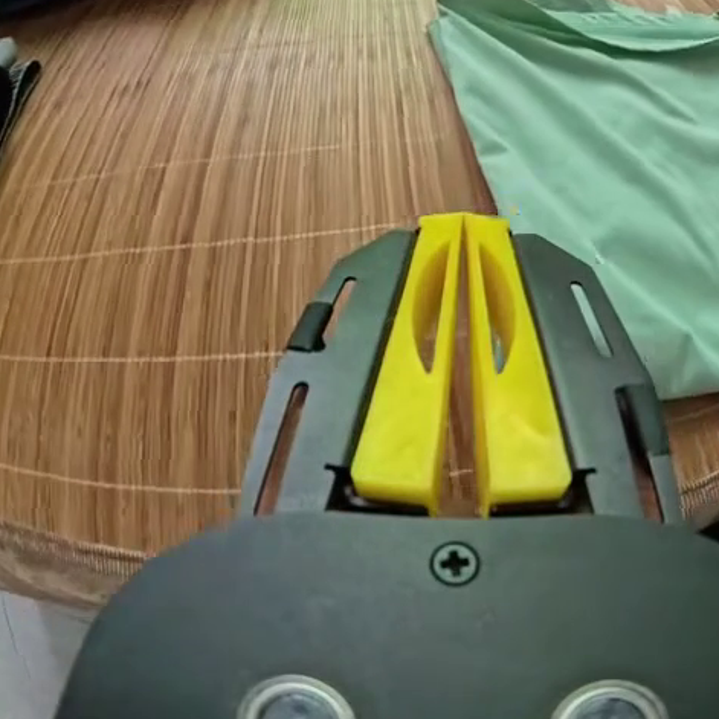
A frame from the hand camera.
Do you think the point at 208,167 or the point at 341,448 is closer to the camera? Use a full sentence.
Answer: Of the point at 208,167 and the point at 341,448, the lower depth value goes to the point at 341,448.
For this image, determine the depth of the point at 548,208. I need it in mm. Use a full sentence.
Answer: From the lens, the point at 548,208 is about 248 mm away.
I'd like the distance from the camera to the point at 707,470. I need it in mm. Use a full sentence.
Answer: Relative to the camera, the point at 707,470 sits at a depth of 209 mm.
what is distance between the point at 341,448 and the point at 707,470
I need it in mm. Use a full sentence.
Answer: The distance of the point at 341,448 from the point at 707,470 is about 256 mm.
What distance separates the point at 548,208 from the point at 438,144 (mm)? Use a full sentence.
Answer: The actual distance between the point at 548,208 and the point at 438,144 is close to 103 mm.
